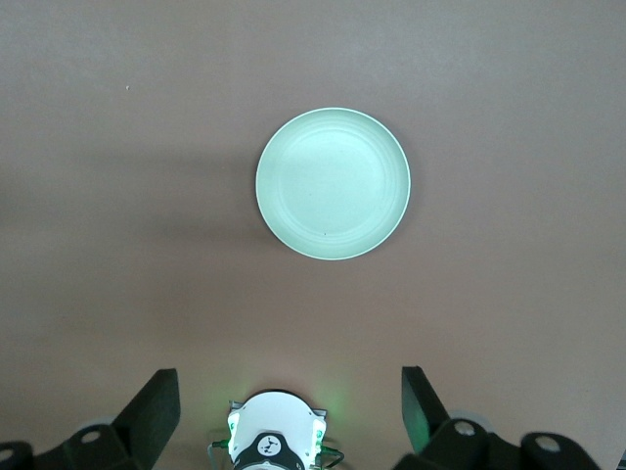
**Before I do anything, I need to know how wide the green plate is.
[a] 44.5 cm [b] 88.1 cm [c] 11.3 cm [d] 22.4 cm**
d

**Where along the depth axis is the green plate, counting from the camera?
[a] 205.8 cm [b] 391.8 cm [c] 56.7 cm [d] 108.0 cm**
c

